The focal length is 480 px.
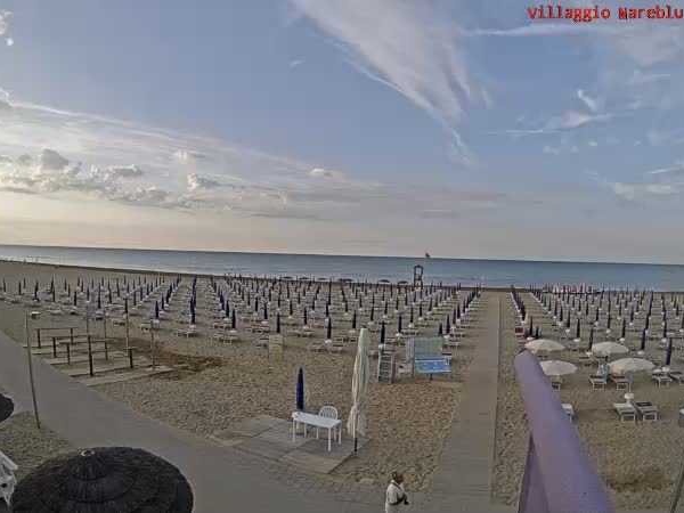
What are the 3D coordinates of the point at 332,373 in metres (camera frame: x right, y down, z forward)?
(-0.27, 3.75, 15.31)

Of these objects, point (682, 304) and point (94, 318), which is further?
point (682, 304)

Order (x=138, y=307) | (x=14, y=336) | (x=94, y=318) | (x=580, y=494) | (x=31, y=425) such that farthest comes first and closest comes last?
1. (x=138, y=307)
2. (x=94, y=318)
3. (x=14, y=336)
4. (x=31, y=425)
5. (x=580, y=494)

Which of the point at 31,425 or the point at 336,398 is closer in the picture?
the point at 31,425

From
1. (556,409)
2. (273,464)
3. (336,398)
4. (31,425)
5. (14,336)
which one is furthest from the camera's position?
(14,336)

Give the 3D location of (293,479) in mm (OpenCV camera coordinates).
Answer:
(-757, 3580, 7720)

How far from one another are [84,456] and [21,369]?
12312 mm

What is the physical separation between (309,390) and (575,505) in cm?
1254

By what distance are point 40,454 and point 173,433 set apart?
2157 mm

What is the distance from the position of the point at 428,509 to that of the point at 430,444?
266 centimetres

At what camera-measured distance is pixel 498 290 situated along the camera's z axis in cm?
4851

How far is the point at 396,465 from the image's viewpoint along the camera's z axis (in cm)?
837

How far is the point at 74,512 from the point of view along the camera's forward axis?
396cm

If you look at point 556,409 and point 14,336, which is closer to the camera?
point 556,409

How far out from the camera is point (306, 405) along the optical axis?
12.0 metres

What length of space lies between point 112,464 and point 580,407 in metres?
11.4

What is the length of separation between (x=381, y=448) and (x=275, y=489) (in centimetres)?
261

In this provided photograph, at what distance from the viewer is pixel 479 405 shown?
11.8 meters

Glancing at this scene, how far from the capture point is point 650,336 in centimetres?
2185

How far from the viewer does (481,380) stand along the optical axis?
14.3m

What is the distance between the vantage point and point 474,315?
28.8 m

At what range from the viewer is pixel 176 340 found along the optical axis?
20377mm

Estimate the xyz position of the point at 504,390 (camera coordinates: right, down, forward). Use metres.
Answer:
(4.63, 3.82, 13.22)
